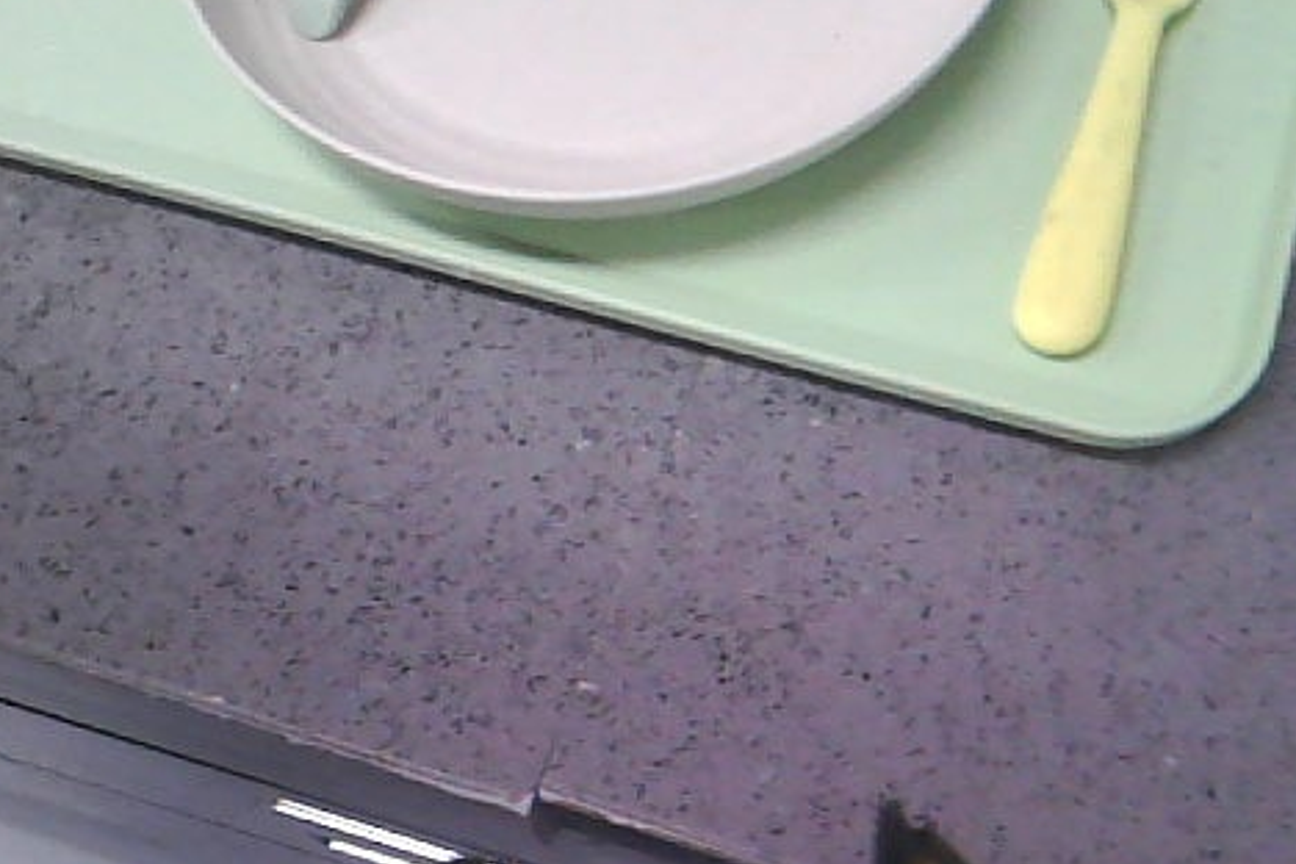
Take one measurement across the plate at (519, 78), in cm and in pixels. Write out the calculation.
Actual size ≈ 16.5 cm
Edge pixels: (242, 78), (926, 78)
Size in the image = 926 - 242 = 684 px
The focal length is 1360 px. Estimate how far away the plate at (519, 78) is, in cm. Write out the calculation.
Distance from the camera = focal length * actual size / size in the image = 1360 * 16.5 / 684 = 32.8 cm
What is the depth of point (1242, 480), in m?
0.314
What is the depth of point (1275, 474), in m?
0.314
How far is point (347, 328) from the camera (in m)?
0.341
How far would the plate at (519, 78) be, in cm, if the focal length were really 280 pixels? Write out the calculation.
Distance from the camera = focal length * actual size / size in the image = 280 * 16.5 / 684 = 6.8 cm
